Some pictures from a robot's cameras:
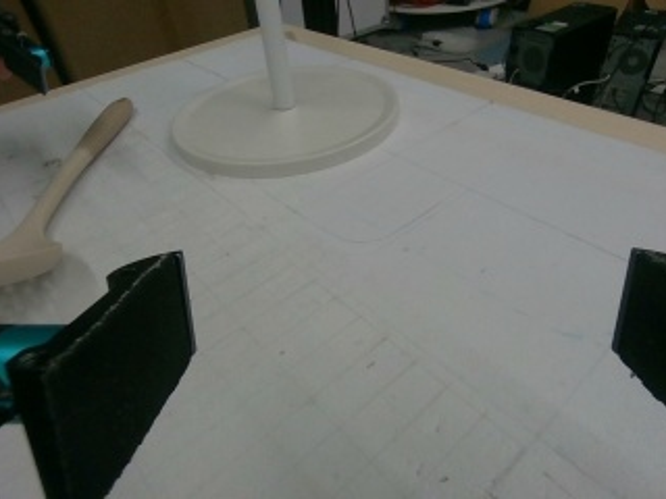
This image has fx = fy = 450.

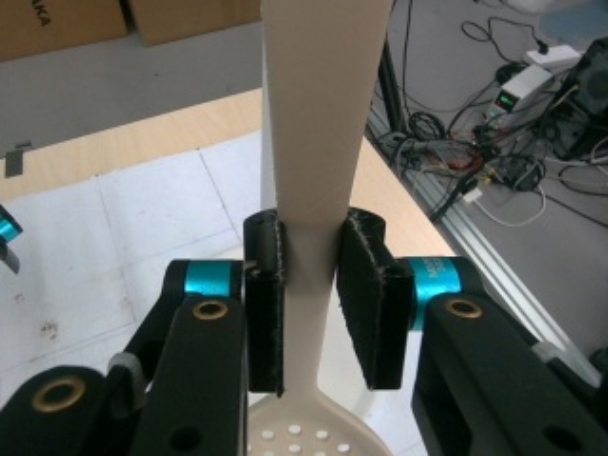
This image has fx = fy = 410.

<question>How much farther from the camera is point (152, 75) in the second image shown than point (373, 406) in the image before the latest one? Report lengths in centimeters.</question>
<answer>136.9 centimeters</answer>
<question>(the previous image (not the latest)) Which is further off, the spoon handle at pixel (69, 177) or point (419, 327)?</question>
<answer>the spoon handle at pixel (69, 177)</answer>
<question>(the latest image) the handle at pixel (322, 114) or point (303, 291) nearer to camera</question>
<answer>the handle at pixel (322, 114)</answer>
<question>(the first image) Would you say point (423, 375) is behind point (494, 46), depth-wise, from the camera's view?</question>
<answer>no</answer>
